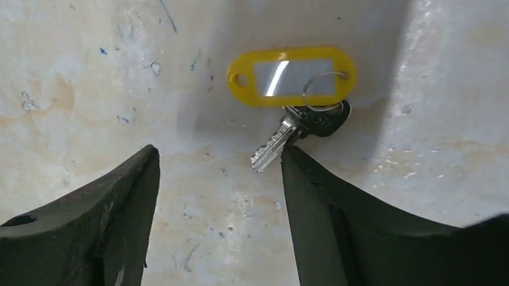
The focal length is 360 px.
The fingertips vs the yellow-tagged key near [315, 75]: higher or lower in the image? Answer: Lower.
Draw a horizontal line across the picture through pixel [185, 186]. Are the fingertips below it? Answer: No.
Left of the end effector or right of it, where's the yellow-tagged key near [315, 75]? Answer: Right.
